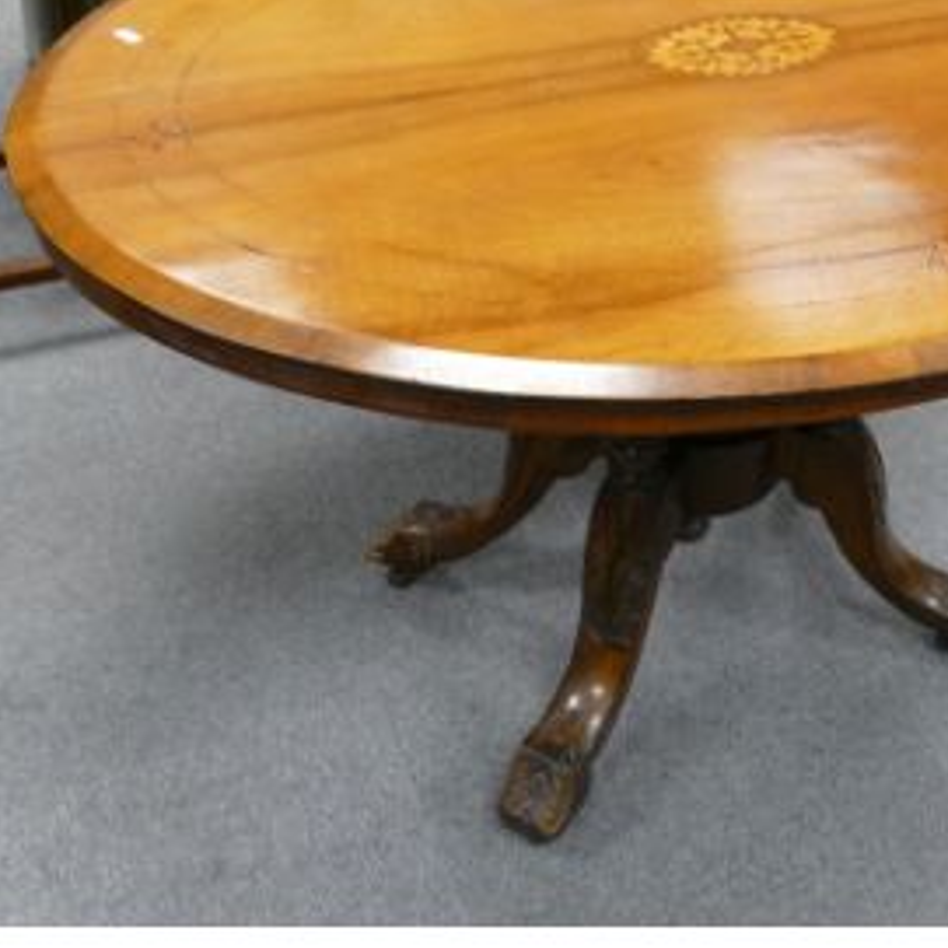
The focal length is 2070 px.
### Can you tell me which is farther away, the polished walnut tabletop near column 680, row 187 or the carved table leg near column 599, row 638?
carved table leg

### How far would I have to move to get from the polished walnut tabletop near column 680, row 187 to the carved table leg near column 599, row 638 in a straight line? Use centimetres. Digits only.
59.7

